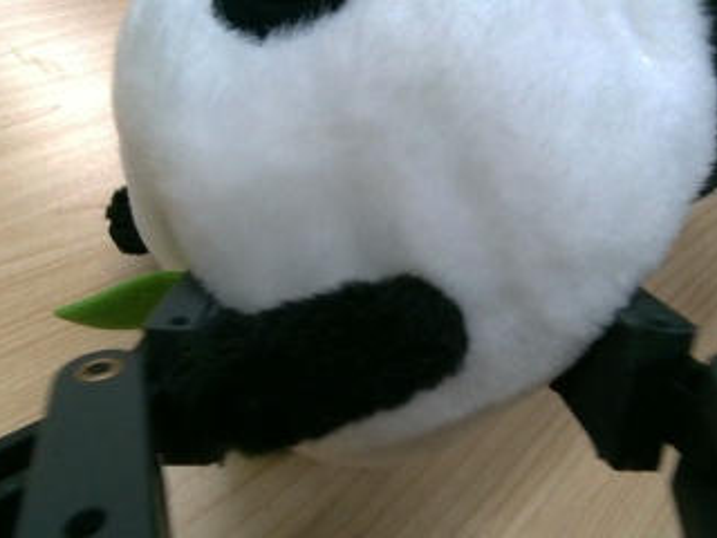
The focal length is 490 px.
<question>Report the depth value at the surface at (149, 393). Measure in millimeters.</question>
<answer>69</answer>
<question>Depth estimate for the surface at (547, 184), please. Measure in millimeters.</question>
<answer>81</answer>
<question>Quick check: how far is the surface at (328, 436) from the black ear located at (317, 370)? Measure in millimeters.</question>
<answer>14</answer>
